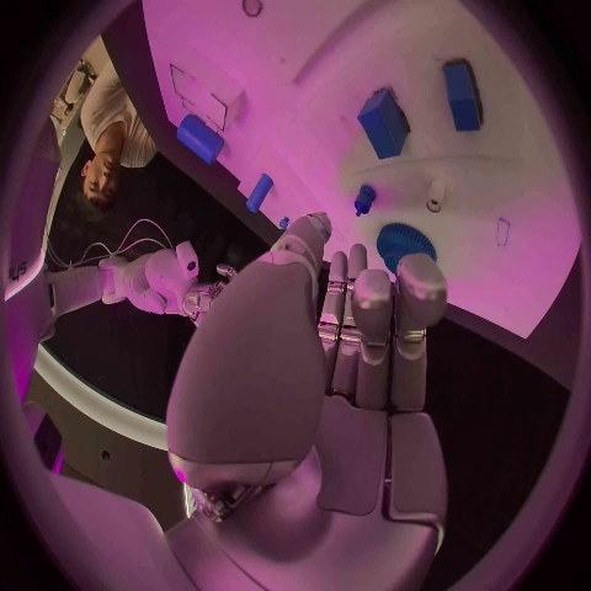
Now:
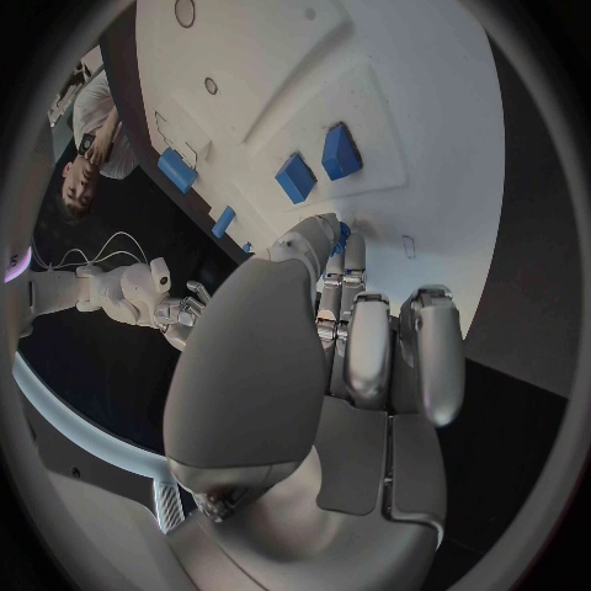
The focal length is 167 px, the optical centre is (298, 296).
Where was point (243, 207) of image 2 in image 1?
[283, 174]
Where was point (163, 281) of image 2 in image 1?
[190, 266]
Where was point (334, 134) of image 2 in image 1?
[455, 71]
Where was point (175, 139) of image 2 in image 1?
[197, 98]
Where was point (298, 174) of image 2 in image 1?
[391, 117]
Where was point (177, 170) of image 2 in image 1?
[200, 138]
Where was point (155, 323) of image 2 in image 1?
[184, 311]
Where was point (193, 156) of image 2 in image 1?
[222, 112]
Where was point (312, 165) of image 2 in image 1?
[407, 108]
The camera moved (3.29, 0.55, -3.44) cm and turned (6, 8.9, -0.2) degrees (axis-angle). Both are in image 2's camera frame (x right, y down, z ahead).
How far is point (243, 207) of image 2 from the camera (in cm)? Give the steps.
In image 1: (283, 174)
Lens distortion: too large to triangulate
Depth ~ 19.9 cm
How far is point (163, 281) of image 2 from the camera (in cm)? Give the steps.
In image 1: (190, 266)
Lens distortion: too large to triangulate
Depth ~ 28.0 cm
